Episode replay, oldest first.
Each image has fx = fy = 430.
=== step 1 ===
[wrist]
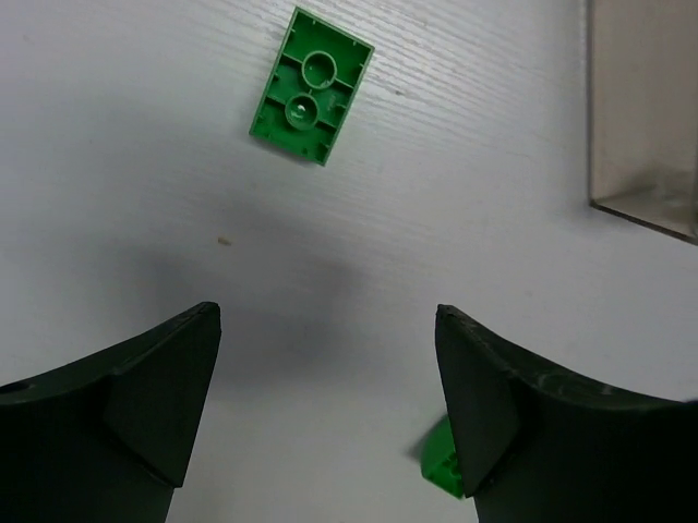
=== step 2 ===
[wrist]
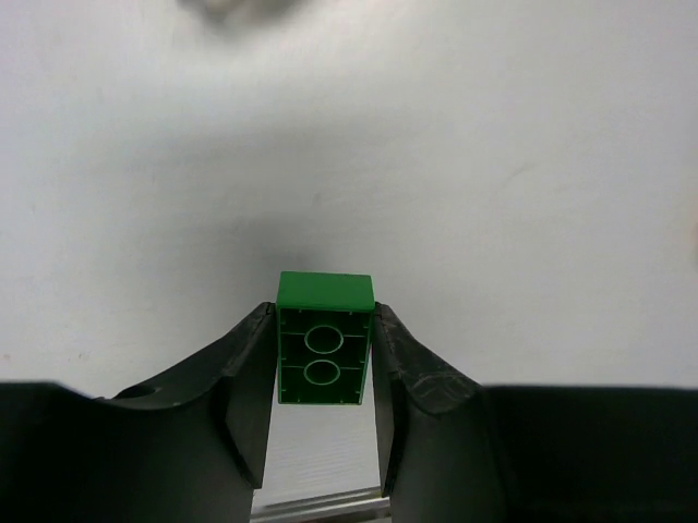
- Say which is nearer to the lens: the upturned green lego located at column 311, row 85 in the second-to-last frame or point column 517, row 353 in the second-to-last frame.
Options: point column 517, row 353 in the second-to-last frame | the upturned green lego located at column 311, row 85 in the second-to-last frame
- point column 517, row 353 in the second-to-last frame
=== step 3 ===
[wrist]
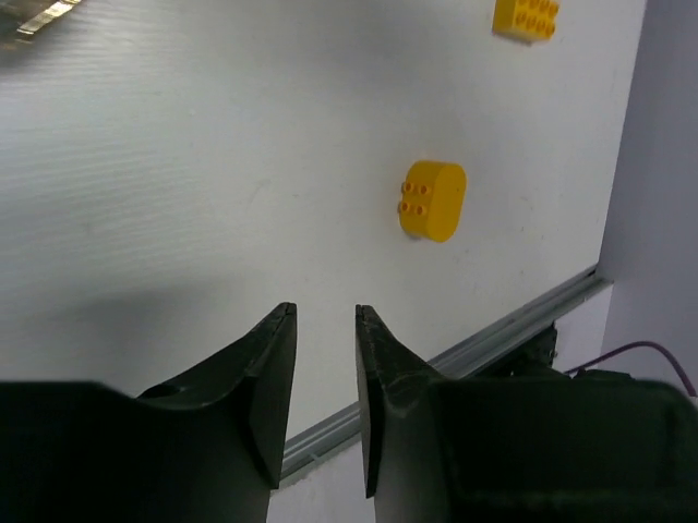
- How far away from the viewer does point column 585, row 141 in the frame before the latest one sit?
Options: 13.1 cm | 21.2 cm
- 21.2 cm
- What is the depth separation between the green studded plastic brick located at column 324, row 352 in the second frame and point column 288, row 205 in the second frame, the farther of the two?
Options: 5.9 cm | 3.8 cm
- 5.9 cm
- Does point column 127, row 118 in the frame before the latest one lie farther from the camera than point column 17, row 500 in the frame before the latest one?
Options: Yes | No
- Yes
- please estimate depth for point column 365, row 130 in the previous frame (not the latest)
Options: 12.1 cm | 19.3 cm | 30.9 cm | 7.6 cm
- 19.3 cm
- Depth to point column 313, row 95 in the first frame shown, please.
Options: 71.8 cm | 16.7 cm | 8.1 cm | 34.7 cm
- 16.7 cm
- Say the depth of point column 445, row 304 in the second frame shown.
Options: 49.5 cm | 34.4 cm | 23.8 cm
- 23.8 cm
